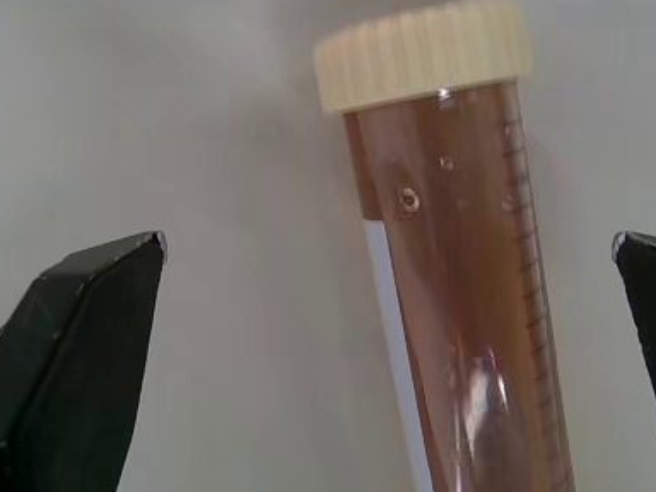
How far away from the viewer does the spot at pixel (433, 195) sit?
roughly 0.105 metres
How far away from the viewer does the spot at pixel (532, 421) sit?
roughly 0.112 metres
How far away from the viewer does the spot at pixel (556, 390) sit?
roughly 0.116 metres
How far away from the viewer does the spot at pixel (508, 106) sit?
roughly 0.105 metres
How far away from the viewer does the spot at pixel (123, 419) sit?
roughly 0.083 metres
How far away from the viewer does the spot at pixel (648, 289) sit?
roughly 0.094 metres
